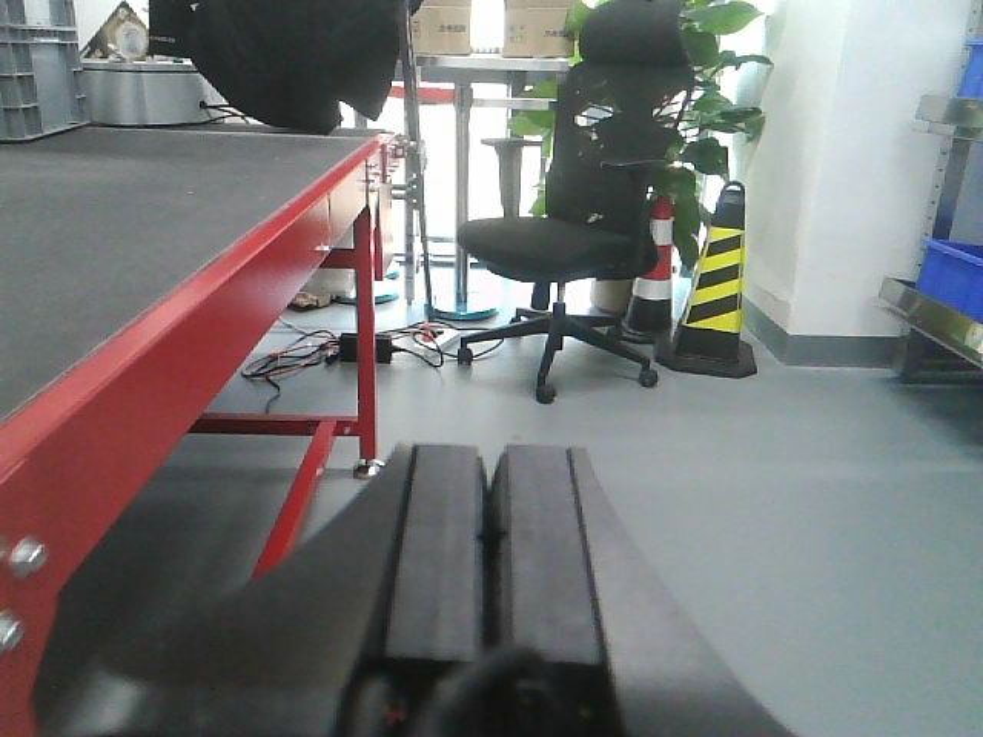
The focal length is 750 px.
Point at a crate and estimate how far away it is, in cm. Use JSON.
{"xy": [949, 277], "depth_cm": 203.0}
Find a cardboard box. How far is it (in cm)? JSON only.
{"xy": [441, 26], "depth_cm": 264.6}
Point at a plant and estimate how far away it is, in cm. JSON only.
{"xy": [711, 115], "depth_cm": 276.7}
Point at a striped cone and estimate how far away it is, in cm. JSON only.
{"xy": [708, 346], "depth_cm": 245.3}
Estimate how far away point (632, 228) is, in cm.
216.8
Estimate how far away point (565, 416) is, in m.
2.113
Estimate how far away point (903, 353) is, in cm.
239.5
